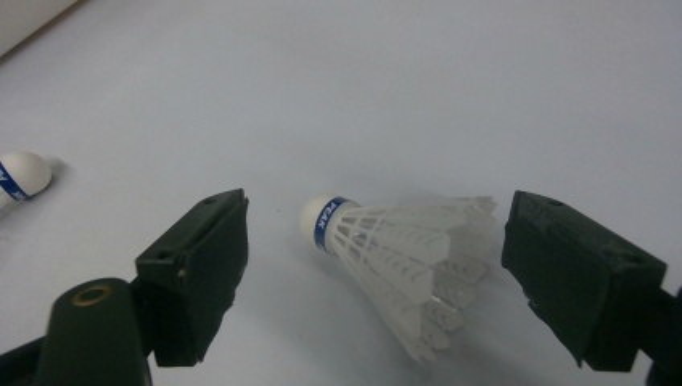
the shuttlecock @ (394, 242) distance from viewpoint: 121 millimetres.
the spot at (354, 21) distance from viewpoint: 251 millimetres.
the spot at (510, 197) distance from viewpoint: 174 millimetres.
